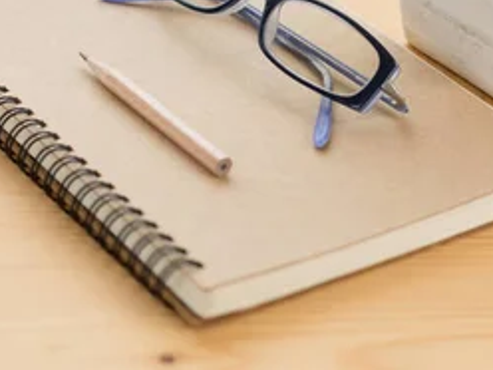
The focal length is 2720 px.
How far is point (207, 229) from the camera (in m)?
0.906
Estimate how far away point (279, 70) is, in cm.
99.9
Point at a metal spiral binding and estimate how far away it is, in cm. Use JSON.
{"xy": [34, 148], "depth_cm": 95.6}
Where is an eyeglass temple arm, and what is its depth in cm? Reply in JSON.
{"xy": [253, 20], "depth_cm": 103.0}
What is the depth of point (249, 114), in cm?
97.1
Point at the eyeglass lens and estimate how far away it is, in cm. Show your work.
Location: (319, 48)
Edges: (269, 18), (372, 76)
Apparent span = sqrt((372 - 269)^2 + (76 - 18)^2) = 118 px
Physical span ≈ 4.4 cm
Distance from the camera = focal length * physical span / apparent span = 2720 * 4.4 / 118 = 101.4 cm
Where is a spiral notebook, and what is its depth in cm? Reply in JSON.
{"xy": [233, 108], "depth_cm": 97.5}
